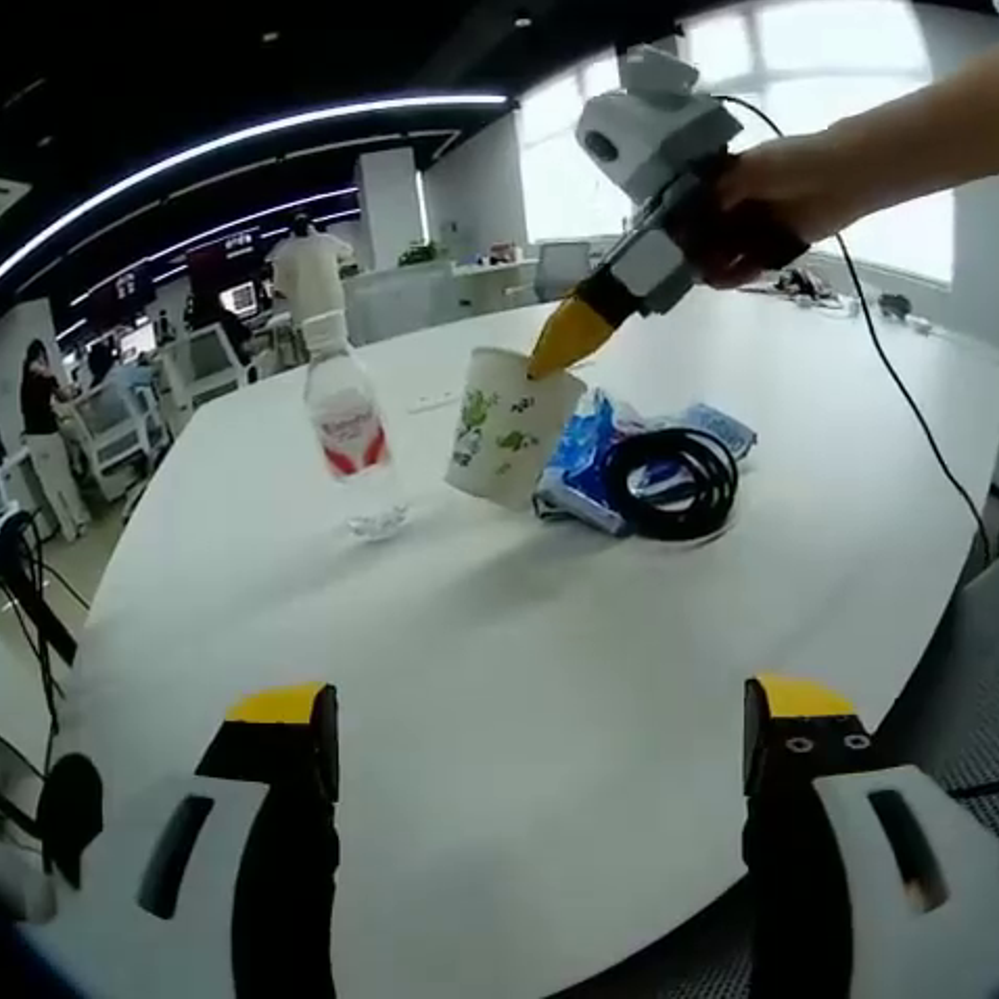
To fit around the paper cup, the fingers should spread 2.3 inches.
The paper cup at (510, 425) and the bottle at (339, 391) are 5.1 inches apart.
